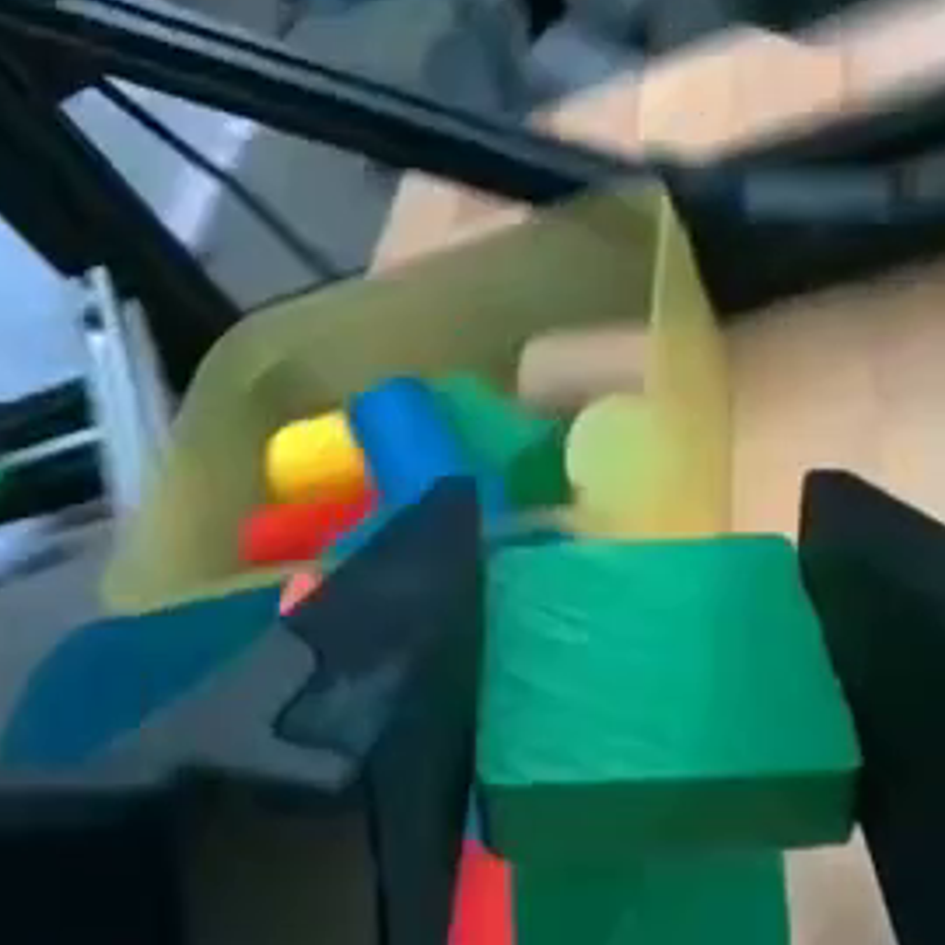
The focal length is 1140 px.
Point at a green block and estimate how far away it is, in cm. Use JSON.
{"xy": [666, 747], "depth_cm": 8.6}
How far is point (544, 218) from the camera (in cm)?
37.1
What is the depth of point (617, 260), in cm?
37.6
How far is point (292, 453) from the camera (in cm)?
41.5
